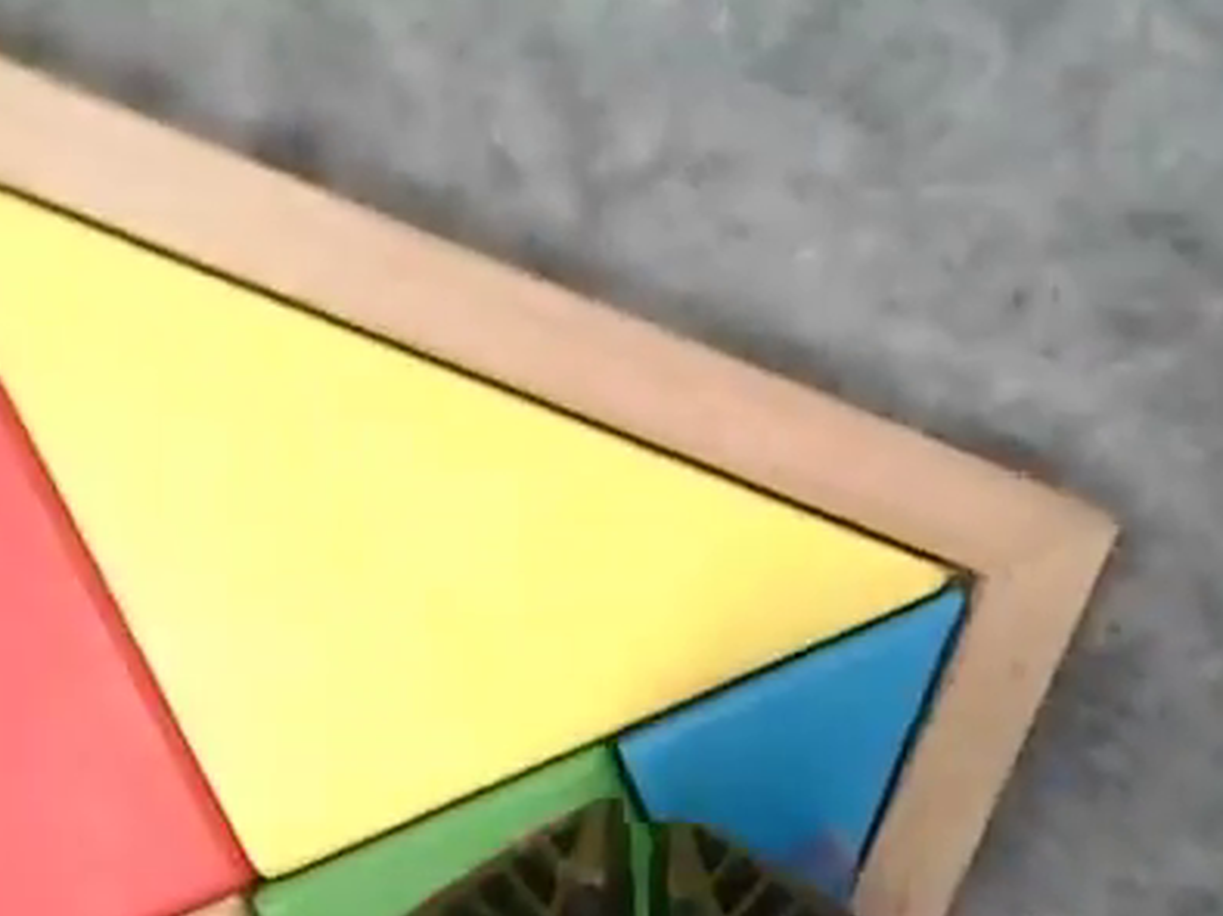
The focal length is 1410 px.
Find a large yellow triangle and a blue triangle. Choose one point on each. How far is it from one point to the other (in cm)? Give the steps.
Large yellow triangle: pixel (395, 579), depth ≈ 13.2 cm
Blue triangle: pixel (780, 762), depth ≈ 13.7 cm
Difference across the image ≈ 4.0 cm
Depth difference = 13.7 − 13.2 = 0.5 cm
Distance = √(difference across the image² + depth difference²) = √(4.0² + 0.5²) = 4.0 cm
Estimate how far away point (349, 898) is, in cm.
13.7
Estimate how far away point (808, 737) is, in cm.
13.7
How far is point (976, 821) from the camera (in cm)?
13.9
